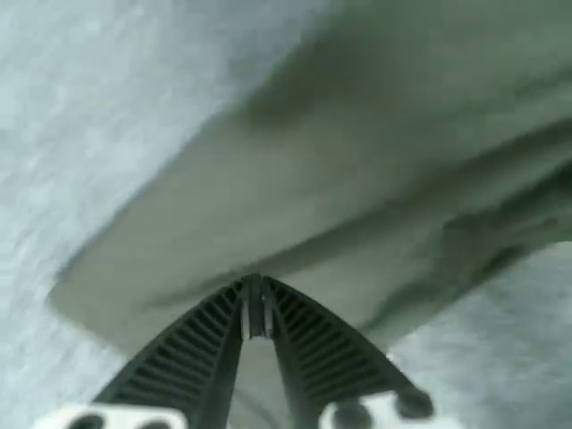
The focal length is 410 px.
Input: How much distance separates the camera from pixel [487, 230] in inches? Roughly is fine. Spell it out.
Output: Seven inches.
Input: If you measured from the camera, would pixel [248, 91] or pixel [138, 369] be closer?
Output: Pixel [138, 369].
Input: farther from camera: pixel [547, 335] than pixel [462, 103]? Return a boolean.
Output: True
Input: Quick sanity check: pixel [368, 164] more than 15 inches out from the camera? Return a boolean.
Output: False
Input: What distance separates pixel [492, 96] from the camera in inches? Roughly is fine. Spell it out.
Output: Seven inches.
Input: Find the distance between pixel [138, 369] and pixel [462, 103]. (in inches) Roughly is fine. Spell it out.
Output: Six inches.
